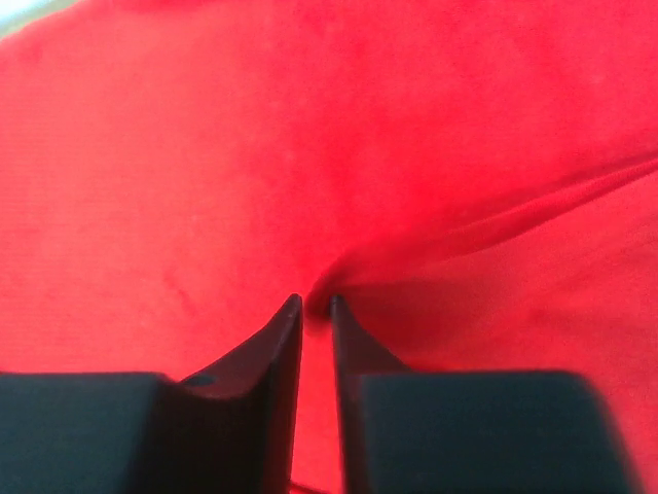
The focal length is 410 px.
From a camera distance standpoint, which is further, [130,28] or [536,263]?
[130,28]

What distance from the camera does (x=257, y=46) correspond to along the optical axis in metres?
0.175

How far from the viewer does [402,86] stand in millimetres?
151

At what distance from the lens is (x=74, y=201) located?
242 millimetres

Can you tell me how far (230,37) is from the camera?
18.0 cm

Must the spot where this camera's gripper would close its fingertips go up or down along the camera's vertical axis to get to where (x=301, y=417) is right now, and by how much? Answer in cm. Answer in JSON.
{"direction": "down", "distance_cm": 6.1}

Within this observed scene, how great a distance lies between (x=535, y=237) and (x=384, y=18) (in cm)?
9.7

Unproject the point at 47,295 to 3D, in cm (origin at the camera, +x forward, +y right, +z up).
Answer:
(26.8, -19.1, -3.1)

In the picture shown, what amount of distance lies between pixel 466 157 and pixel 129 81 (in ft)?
0.580

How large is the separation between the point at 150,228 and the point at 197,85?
0.262 ft

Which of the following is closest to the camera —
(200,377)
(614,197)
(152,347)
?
(200,377)

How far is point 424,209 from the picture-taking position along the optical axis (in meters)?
0.151

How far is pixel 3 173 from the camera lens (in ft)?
0.885

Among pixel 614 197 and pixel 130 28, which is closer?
pixel 614 197

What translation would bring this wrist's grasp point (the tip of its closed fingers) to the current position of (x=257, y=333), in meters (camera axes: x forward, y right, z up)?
(-0.044, -0.013, -0.002)

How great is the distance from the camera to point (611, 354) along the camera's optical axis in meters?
0.131

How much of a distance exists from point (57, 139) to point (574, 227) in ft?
0.903

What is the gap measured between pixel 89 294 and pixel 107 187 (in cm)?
7.0

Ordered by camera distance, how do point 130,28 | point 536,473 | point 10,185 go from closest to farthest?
point 536,473 → point 130,28 → point 10,185

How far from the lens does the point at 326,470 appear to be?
0.191 meters

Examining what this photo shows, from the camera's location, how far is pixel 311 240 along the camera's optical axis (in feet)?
0.577

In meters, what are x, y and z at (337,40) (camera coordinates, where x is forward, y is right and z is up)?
(0.159, 0.002, 0.083)

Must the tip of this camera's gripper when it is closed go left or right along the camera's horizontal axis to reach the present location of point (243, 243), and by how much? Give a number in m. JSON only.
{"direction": "left", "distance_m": 0.036}

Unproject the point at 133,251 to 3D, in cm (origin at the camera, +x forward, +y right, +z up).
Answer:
(22.7, -11.2, -0.1)

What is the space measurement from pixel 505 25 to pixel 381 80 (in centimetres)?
4.5

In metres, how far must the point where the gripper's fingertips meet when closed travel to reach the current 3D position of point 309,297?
0.029

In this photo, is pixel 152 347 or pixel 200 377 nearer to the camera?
pixel 200 377
